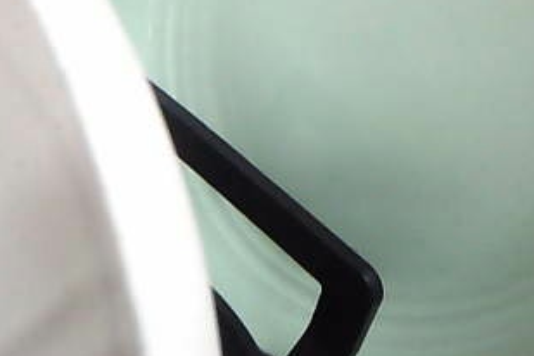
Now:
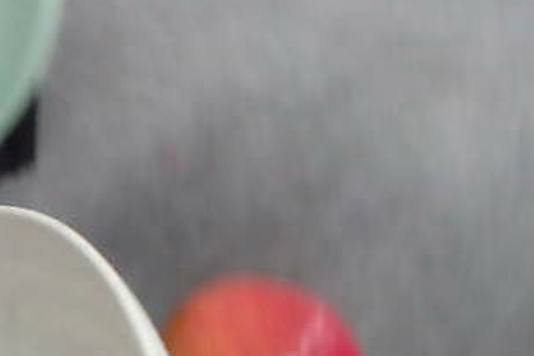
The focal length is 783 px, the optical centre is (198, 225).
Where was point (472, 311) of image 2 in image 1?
out of view
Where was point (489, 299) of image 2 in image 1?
out of view
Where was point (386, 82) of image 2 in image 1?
out of view
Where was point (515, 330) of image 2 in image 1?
out of view
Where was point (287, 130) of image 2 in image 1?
out of view
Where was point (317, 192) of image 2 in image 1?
out of view
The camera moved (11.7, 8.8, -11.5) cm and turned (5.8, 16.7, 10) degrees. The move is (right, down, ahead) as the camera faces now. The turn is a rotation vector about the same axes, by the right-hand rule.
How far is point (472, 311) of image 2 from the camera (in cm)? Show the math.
Match in image 1: out of view, so can't triangulate
Depth ≈ 39.5 cm
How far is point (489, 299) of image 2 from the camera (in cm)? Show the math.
Match in image 1: out of view, so can't triangulate
Depth ≈ 40.4 cm
